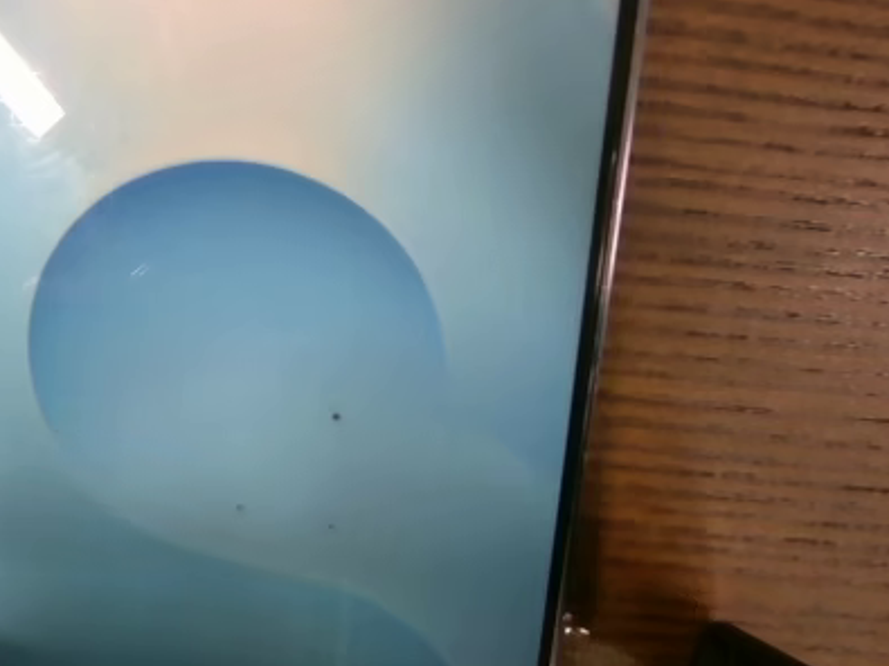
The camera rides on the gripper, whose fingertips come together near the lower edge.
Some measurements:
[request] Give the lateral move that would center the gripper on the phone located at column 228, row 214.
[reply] left by 11 millimetres
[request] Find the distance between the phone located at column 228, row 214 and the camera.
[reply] 72 millimetres
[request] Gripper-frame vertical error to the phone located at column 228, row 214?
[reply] up by 57 millimetres
